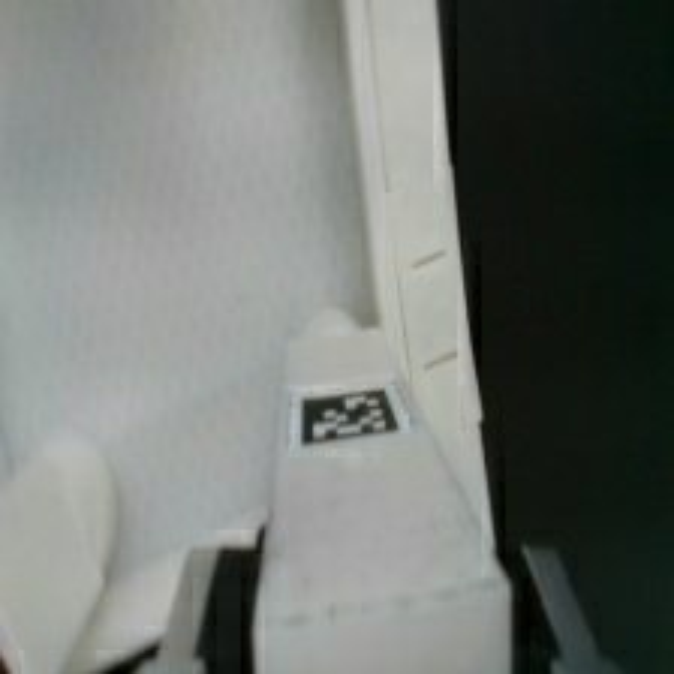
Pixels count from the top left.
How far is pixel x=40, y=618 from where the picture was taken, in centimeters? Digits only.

14.5

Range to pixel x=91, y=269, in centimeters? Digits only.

17.5

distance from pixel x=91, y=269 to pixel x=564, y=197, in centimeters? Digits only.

17.9

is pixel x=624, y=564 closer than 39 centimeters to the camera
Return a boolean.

true

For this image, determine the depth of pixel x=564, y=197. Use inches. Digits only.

7.3

